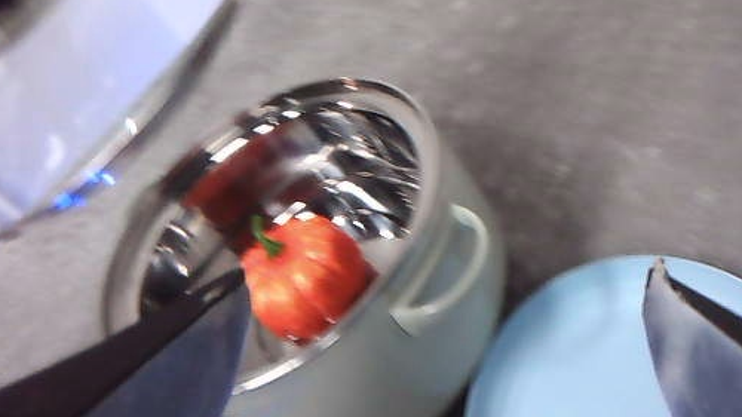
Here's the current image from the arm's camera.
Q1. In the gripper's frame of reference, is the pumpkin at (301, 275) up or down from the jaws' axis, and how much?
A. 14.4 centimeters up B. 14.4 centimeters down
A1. B

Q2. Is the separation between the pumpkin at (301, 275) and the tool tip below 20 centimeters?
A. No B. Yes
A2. A

